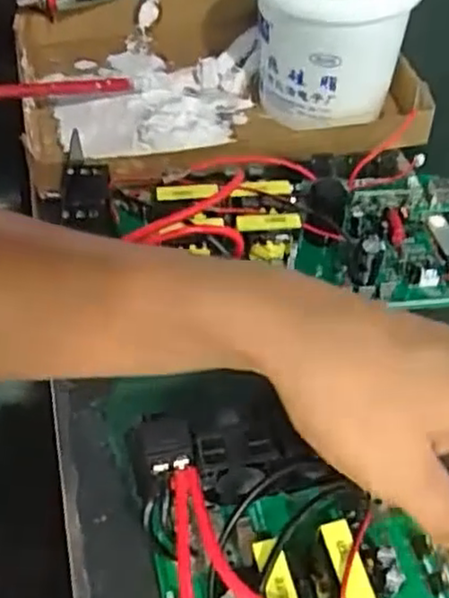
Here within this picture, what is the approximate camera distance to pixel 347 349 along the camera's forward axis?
8.87 inches

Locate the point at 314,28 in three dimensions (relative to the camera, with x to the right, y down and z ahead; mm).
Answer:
(63, -190, 477)

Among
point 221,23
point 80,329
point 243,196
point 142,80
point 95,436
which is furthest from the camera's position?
point 221,23

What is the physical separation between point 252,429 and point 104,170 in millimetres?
213

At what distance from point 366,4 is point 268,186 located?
0.143 m

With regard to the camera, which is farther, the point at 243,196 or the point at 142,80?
the point at 142,80

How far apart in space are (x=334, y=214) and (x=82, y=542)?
25.2 cm

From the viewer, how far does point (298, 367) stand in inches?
8.99

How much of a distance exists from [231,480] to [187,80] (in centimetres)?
38.2

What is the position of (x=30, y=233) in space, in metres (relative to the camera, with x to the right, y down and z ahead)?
(-0.082, -0.027, 0.287)

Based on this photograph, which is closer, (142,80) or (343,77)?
(343,77)

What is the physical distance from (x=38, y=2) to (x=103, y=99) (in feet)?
0.361

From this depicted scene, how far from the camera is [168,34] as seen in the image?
2.165 ft

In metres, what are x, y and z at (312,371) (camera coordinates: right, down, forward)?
(0.030, 0.025, 0.227)

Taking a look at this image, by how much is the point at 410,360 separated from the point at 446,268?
0.246 meters

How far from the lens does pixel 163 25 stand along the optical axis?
2.140 feet

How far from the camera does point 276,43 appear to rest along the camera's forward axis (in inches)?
20.00

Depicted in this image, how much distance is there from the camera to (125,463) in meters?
0.366

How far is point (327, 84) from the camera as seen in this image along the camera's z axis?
1.669 feet

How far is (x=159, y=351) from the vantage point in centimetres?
26.6

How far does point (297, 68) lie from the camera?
506mm

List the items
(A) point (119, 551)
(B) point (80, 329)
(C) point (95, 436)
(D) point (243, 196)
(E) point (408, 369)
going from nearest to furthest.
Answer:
(E) point (408, 369) → (B) point (80, 329) → (A) point (119, 551) → (C) point (95, 436) → (D) point (243, 196)

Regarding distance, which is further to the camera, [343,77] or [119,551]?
[343,77]
